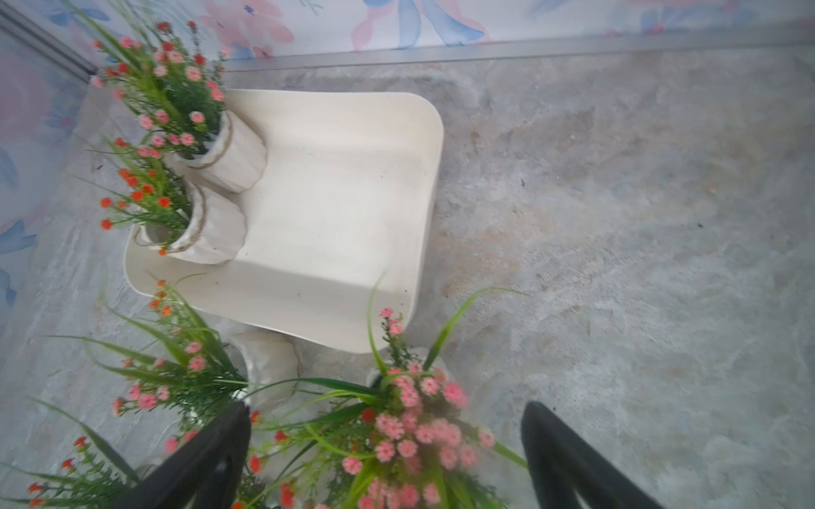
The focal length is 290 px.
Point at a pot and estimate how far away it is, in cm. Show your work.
Position in the image: (230, 165)
Edges: (205, 178), (254, 132)
Span in pixels = sqrt((254 - 205)^2 + (178 - 132)^2) = 67 px
Actual span: about 8.3 cm
Distance from the camera = focal length * actual span / span in pixels = 290 * 8.3 / 67 = 35.9 cm
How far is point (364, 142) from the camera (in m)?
0.39
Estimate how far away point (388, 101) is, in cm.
32.5
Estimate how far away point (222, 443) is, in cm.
7.6
